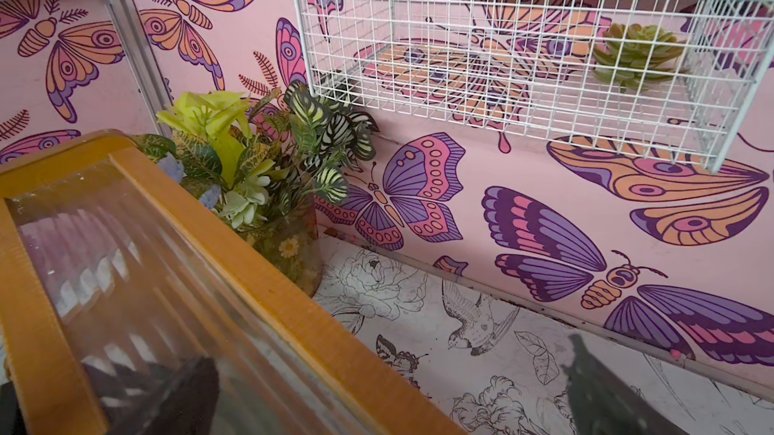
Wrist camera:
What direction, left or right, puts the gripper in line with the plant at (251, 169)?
left
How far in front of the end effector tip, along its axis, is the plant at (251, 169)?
12.5 inches
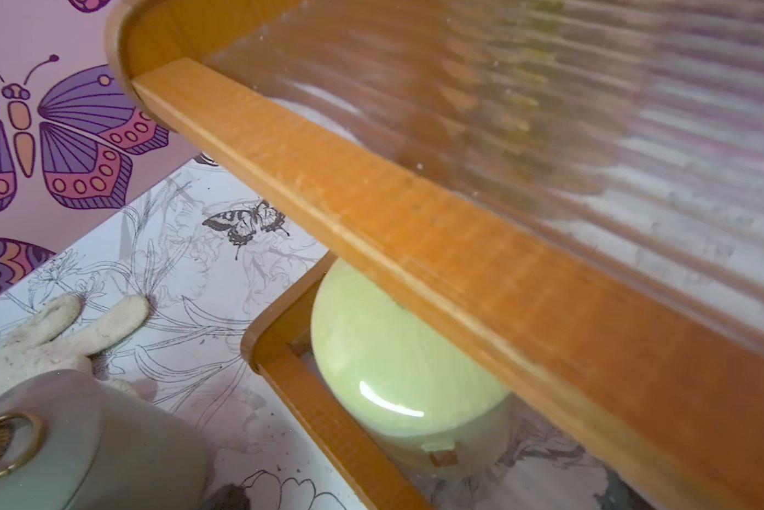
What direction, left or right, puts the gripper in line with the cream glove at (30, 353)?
left
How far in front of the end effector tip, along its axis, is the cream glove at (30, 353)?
6.2 inches
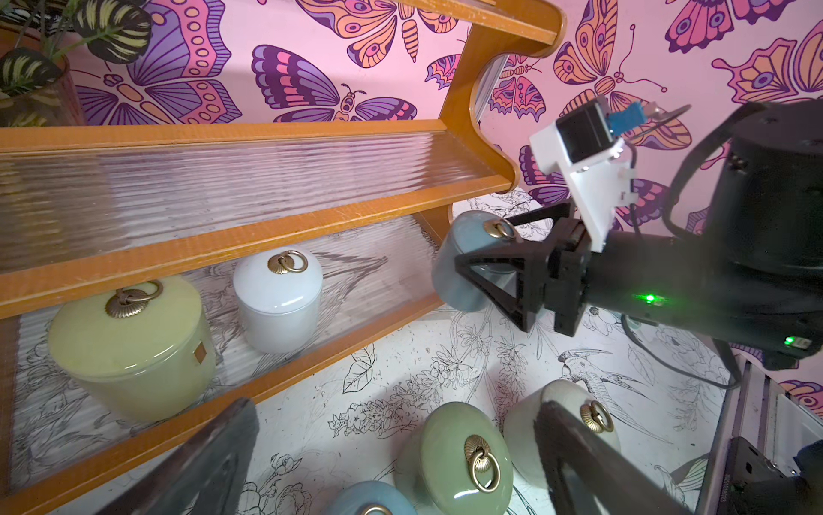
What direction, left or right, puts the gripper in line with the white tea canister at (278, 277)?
left
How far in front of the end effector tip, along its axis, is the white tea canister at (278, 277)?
5.7 inches
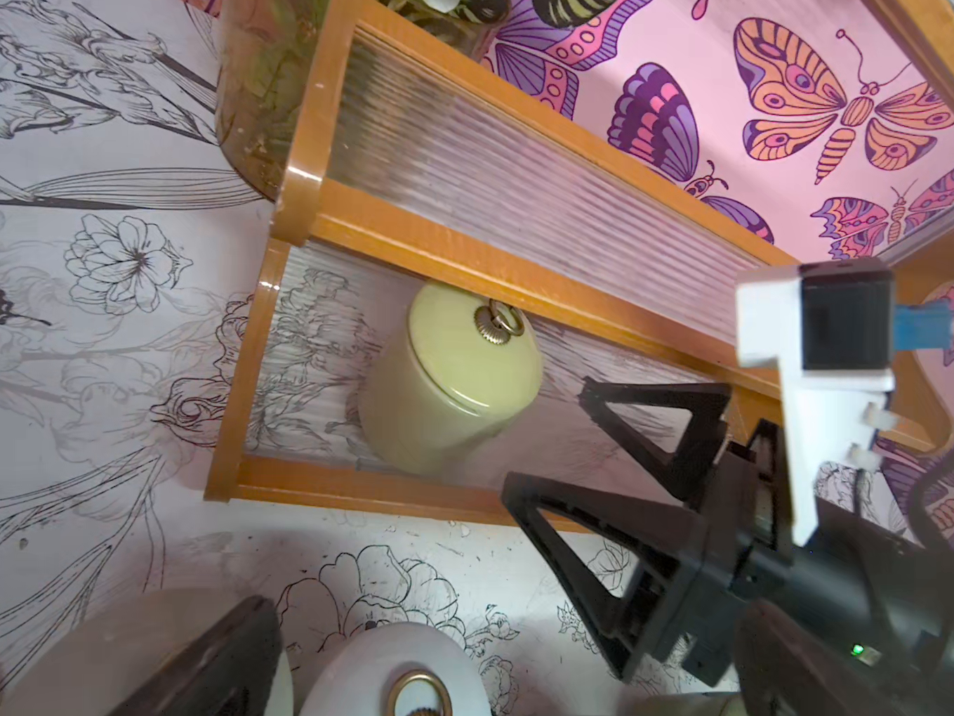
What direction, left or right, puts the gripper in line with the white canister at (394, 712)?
left
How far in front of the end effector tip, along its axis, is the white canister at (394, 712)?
1.1 inches
